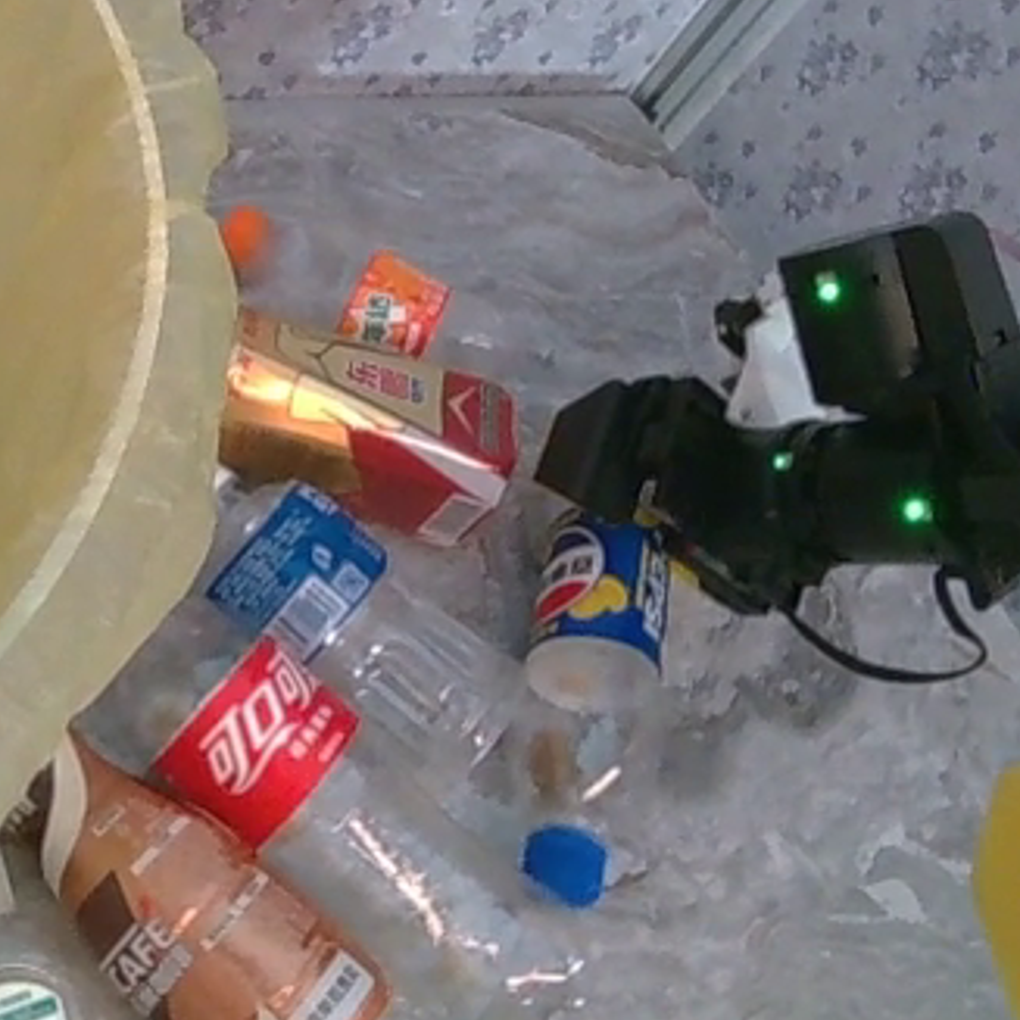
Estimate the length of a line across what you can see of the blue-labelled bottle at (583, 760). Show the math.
Real span ≈ 15.3 cm
Endpoints: (557, 895), (629, 525)
Apparent span = √((629 - 557)² + (895 - 525)²) = 377 px
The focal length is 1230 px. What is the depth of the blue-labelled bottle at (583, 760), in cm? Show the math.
Depth = focal length · real span / apparent span = 1230 · 15.3 / 377 = 49.9 cm
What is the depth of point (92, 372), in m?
0.18
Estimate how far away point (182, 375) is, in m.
0.17
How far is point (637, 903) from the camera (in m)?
0.50
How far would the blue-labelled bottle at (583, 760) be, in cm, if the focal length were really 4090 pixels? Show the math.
Depth = focal length · real span / apparent span = 4090 · 15.3 / 377 = 166.0 cm
